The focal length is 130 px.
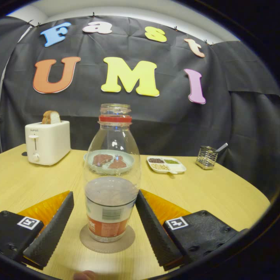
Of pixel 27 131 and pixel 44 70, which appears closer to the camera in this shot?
pixel 27 131

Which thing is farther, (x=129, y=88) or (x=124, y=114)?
(x=129, y=88)

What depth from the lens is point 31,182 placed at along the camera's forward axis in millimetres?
225

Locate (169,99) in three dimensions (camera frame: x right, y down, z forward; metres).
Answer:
(0.199, -0.281, 0.742)

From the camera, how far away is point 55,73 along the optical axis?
53.1cm

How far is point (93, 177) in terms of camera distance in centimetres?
10.2

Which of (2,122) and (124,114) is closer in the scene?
(124,114)

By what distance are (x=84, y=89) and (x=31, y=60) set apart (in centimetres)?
53.1

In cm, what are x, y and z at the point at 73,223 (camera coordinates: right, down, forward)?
(-10.2, 17.2, 14.8)

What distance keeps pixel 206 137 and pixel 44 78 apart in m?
1.218

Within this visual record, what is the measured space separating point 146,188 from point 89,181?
27.2cm

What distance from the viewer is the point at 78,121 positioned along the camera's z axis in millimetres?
621

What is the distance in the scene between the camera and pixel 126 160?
0.350 ft

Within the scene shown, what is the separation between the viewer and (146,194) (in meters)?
0.132

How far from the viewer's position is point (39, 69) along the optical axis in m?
0.477

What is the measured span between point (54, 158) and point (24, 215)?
38.6 cm

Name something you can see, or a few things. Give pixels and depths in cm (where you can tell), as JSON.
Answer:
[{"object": "round grey coaster", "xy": [107, 247]}, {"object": "wooden table", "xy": [0, 186]}, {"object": "metal mesh holder", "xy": [206, 157]}, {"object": "clear glass bottle", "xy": [111, 171]}, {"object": "white divided dish", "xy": [165, 164], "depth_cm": 51.6}, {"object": "white toaster", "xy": [47, 142], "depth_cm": 33.8}]

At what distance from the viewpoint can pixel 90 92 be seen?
0.619 meters
